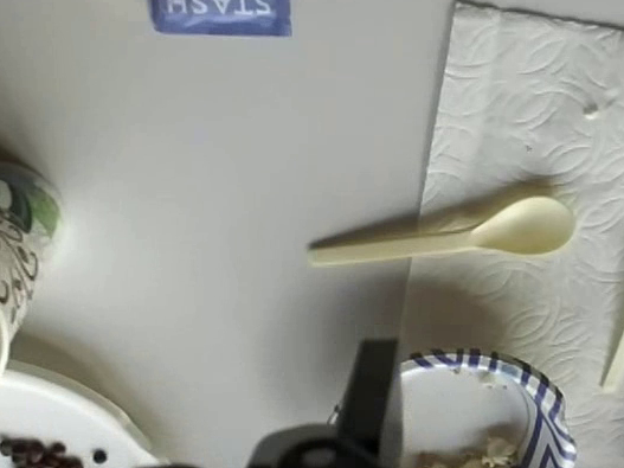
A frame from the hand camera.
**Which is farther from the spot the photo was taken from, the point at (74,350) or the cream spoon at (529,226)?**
point at (74,350)

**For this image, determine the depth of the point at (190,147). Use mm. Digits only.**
466

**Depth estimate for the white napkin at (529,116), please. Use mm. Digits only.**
435

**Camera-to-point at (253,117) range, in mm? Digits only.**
454

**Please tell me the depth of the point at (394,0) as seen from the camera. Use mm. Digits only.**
418

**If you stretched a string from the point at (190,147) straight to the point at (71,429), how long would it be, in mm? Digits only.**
202

